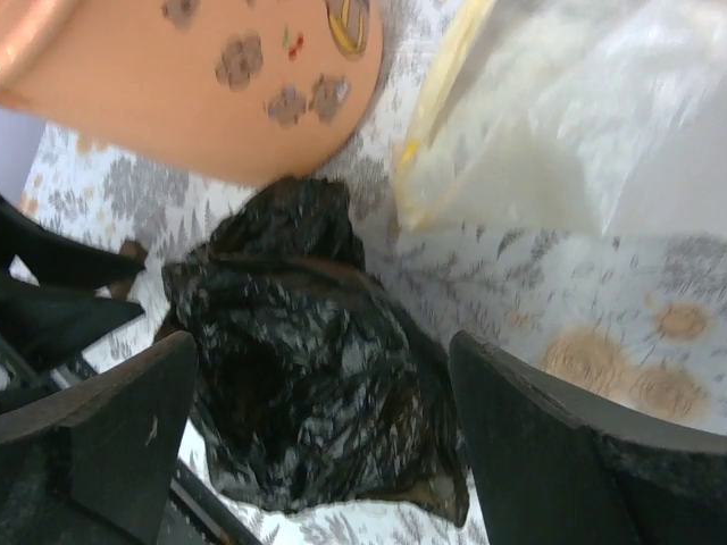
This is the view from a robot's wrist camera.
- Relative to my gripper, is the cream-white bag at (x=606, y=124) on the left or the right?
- right
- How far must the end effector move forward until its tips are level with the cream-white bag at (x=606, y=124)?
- 11.6 centimetres
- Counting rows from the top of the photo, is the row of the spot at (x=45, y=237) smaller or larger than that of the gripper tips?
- smaller
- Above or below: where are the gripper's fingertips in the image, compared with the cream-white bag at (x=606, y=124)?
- below
